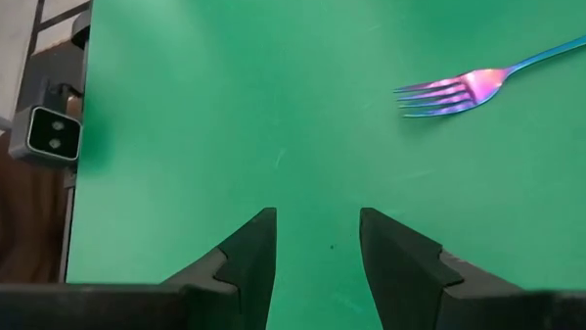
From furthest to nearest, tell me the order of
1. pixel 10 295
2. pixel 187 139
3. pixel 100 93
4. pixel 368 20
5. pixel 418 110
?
1. pixel 100 93
2. pixel 187 139
3. pixel 368 20
4. pixel 418 110
5. pixel 10 295

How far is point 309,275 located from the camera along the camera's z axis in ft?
0.658

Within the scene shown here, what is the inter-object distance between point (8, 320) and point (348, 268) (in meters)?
0.177

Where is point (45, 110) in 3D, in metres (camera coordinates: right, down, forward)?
(-0.225, -0.050, 0.283)

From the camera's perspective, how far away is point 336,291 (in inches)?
7.58

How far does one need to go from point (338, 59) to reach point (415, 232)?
0.179 m

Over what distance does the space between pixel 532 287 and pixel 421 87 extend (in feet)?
0.420

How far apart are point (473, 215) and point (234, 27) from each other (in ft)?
0.777

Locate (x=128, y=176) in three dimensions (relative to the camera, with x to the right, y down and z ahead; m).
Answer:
(-0.143, 0.010, 0.274)

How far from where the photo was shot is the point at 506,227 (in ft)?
0.566

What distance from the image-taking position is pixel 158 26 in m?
0.313

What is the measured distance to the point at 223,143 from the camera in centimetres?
25.0

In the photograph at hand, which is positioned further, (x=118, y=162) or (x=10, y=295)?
(x=118, y=162)

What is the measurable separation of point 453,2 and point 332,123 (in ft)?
0.385

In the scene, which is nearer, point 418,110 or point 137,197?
point 418,110

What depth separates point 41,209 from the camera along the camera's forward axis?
550mm

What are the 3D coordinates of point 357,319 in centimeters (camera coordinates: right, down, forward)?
(3.7, 9.0, 18.4)

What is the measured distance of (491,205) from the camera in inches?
6.99

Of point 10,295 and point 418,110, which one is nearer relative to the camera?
point 10,295

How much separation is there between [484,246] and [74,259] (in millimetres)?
310

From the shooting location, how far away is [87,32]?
36.5cm

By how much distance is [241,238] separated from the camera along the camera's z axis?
3.10 inches

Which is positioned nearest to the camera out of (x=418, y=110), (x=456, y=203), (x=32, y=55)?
(x=456, y=203)
